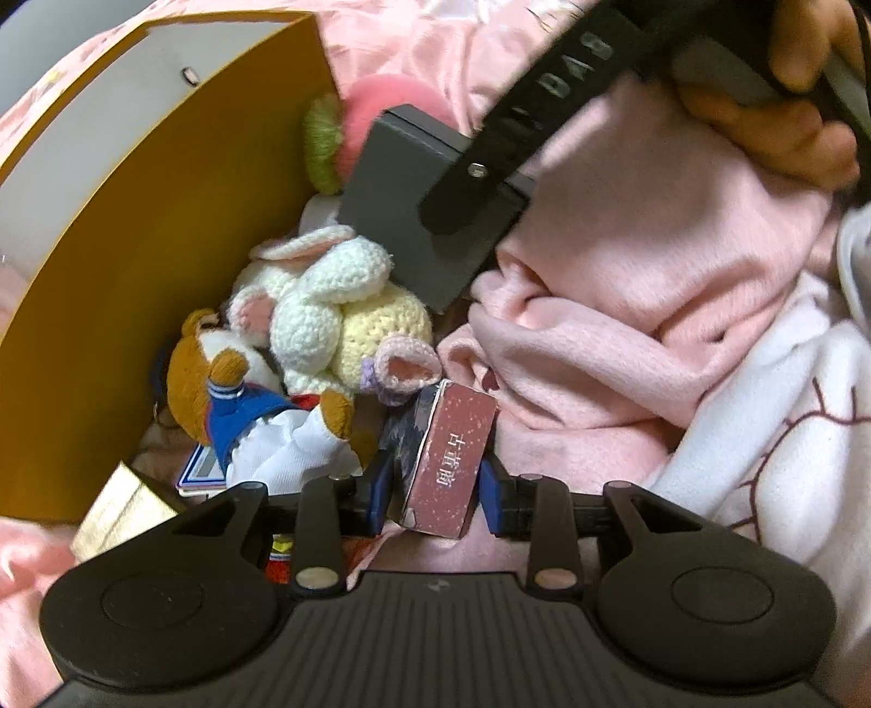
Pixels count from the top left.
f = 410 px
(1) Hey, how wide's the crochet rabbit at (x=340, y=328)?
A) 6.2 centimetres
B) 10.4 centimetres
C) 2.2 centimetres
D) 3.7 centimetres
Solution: A) 6.2 centimetres
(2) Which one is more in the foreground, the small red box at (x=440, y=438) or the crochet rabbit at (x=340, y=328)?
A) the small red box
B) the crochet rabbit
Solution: A) the small red box
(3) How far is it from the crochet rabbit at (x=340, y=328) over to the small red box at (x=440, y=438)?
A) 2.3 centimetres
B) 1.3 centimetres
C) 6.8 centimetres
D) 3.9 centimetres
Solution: C) 6.8 centimetres
